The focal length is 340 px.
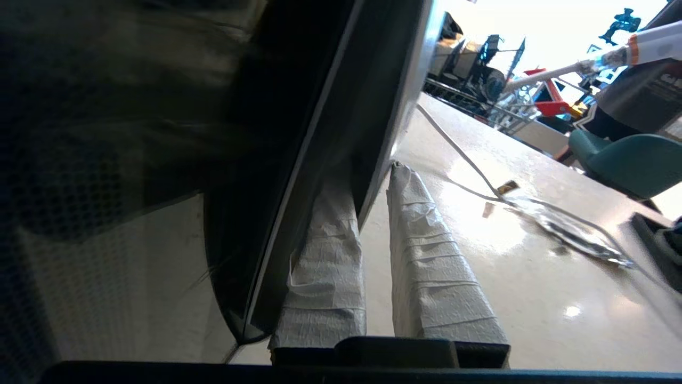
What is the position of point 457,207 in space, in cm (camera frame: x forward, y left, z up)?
(44.9, -15.0, -1.9)

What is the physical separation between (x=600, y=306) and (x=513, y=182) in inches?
7.85

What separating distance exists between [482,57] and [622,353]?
3.302 ft

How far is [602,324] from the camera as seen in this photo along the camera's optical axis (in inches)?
15.45

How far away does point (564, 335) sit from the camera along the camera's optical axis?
0.356 m

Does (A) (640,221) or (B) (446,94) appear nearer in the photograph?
(A) (640,221)

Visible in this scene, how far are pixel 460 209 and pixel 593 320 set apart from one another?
0.193m

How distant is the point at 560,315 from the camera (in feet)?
1.234

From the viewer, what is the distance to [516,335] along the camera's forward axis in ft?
1.090

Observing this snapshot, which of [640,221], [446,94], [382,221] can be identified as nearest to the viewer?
[382,221]

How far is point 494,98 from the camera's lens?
1116mm

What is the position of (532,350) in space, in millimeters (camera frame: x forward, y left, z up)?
(326, -182, -150)

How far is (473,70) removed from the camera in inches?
45.89

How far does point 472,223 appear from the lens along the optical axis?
437 mm

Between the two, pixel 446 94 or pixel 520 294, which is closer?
pixel 520 294

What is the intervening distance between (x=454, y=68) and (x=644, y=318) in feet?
3.192

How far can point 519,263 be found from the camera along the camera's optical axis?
0.416 m
